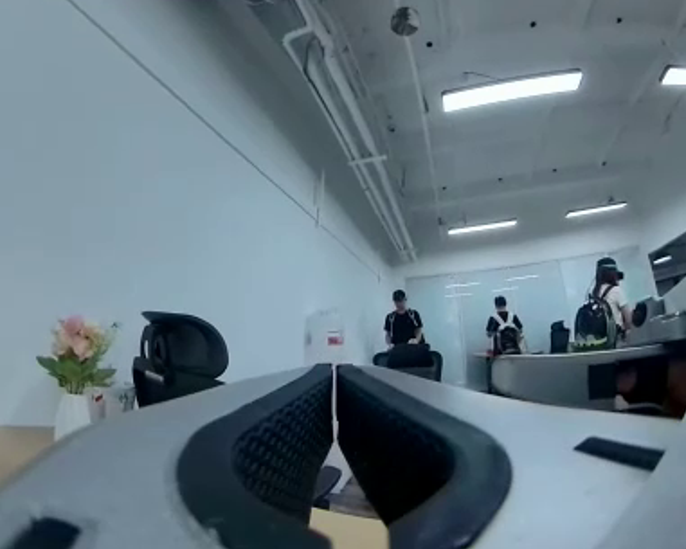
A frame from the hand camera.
camera depth of the point at <148, 42>: 0.77 m
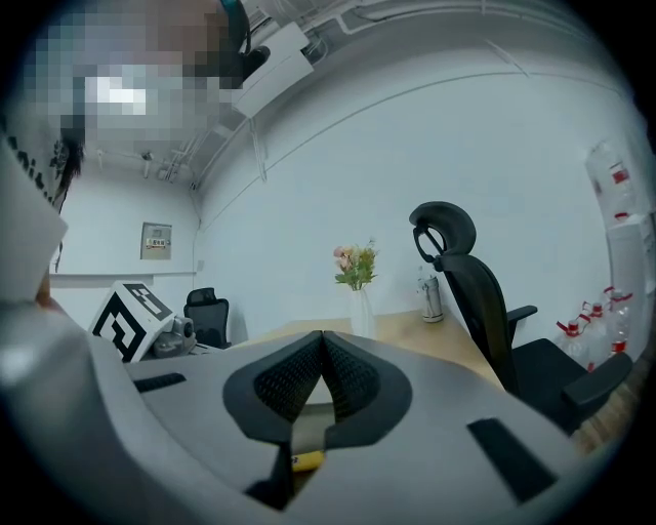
camera depth of the point at <198, 156>: 1.72 m
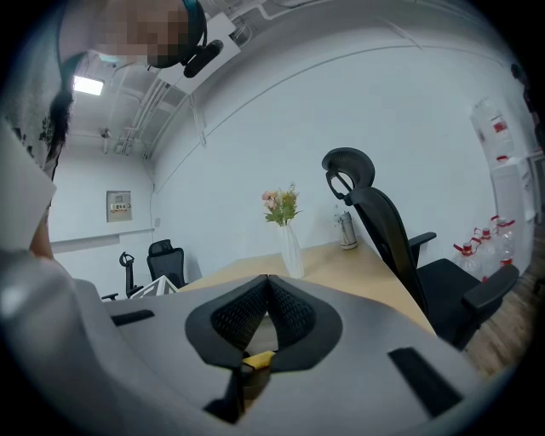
camera depth of the point at <186, 243>: 1.52 m
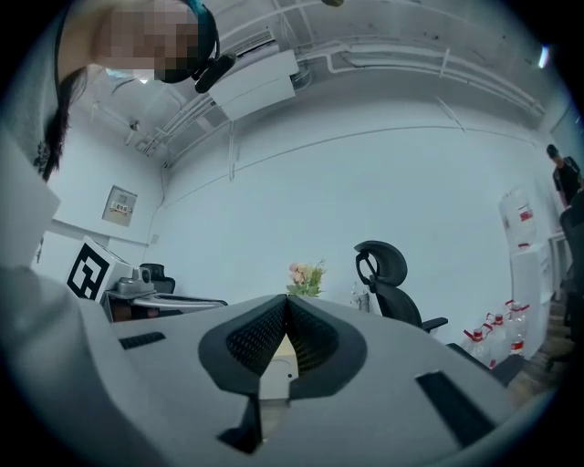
camera depth of the point at <246, 105>: 1.24 m
